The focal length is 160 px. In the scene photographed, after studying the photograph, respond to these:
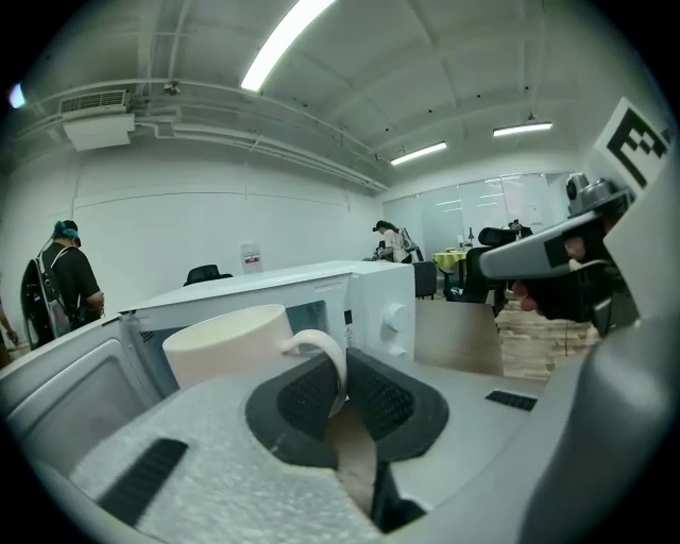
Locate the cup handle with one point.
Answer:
(334, 352)

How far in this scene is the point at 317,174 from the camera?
3144mm

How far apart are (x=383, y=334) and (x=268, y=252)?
2.505 meters

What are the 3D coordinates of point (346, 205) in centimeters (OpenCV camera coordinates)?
(16.8, -157.7, 378.0)

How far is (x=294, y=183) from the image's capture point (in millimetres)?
2751

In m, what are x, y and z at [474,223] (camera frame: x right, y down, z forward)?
(3.227, -1.106, 3.115)

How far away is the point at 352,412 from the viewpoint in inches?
9.55

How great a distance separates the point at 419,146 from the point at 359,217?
255.4 cm

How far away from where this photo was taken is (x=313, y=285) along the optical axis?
0.710 feet

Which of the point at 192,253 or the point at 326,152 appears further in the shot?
the point at 326,152

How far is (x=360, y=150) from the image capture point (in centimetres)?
342.7

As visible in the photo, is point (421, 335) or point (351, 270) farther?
point (421, 335)

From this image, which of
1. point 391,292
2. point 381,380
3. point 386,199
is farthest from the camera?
point 386,199

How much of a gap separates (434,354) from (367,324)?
291 mm

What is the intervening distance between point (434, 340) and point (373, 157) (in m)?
4.647

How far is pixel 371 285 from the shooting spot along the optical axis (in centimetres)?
21.6

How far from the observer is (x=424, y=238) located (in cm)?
402.0

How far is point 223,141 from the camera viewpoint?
1511 mm
